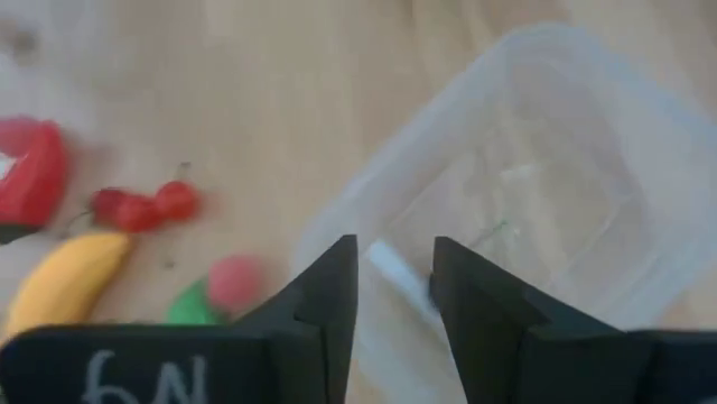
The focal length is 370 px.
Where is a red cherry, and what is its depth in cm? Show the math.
Position in the image: (177, 195)
Opposite edges: (155, 200), (198, 200)
Span in pixels = 198 - 155 = 43 px
Physical span ≈ 2.6 cm
Depth = focal length · physical span / span in pixels = 370 · 2.6 / 43 = 22.4 cm
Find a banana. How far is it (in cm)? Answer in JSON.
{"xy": [61, 290], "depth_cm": 21.1}
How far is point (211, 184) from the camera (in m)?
0.242
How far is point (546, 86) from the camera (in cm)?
22.3
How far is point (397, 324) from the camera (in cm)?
20.7
